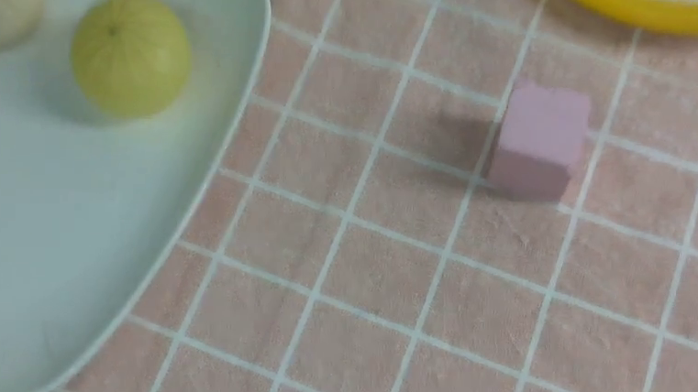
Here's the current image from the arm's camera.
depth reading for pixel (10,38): 41 cm.
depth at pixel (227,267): 38 cm.
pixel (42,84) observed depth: 41 cm.
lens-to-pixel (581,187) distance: 39 cm.
